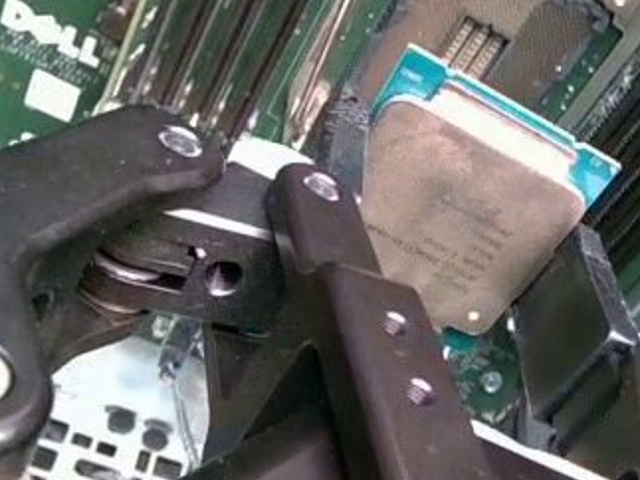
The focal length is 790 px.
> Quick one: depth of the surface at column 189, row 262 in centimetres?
Seen from the camera, the surface at column 189, row 262 lies at a depth of 10.4 cm.
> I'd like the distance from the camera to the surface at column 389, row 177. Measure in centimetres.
From the viewpoint of this photo, the surface at column 389, row 177 is 14.1 cm away.
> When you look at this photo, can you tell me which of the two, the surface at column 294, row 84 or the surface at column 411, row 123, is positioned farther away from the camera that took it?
Measured from the camera, the farther of the surface at column 294, row 84 and the surface at column 411, row 123 is the surface at column 294, row 84.
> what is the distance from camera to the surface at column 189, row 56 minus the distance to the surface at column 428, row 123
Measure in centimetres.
Relative to the surface at column 428, row 123, the surface at column 189, row 56 is further back by 7.7 cm.
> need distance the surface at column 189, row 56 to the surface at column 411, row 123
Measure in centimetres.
In the real scene, the surface at column 189, row 56 and the surface at column 411, row 123 are separated by 9.6 cm, point to point.
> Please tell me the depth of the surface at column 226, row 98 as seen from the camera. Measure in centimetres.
The depth of the surface at column 226, row 98 is 22.1 cm.
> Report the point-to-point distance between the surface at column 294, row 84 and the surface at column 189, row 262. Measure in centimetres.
Taking depth into account, the surface at column 294, row 84 and the surface at column 189, row 262 are 12.4 cm apart.
